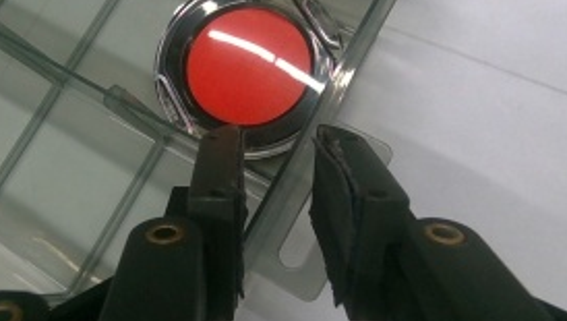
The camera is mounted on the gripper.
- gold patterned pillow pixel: not visible
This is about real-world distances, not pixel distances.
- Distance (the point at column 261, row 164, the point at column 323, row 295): 43 mm
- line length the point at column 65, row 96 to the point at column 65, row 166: 26 mm
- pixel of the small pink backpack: not visible
